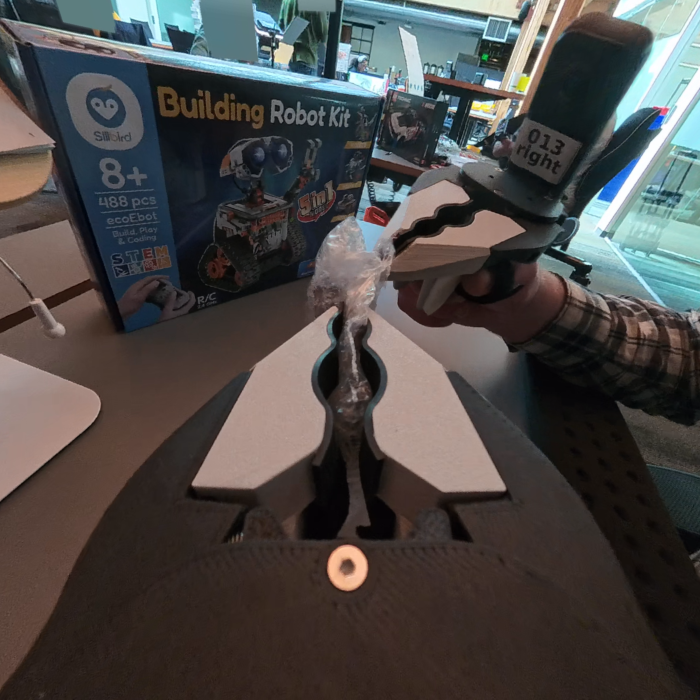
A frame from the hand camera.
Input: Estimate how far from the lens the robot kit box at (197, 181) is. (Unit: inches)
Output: 11.2 in.
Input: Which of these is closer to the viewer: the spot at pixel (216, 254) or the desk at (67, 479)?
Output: The desk at (67, 479).
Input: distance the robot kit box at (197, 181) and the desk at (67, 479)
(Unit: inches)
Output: 9.9 in.
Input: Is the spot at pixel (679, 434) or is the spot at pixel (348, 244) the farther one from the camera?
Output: The spot at pixel (679, 434).
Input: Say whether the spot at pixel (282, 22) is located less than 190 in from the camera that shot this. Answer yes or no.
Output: Yes.
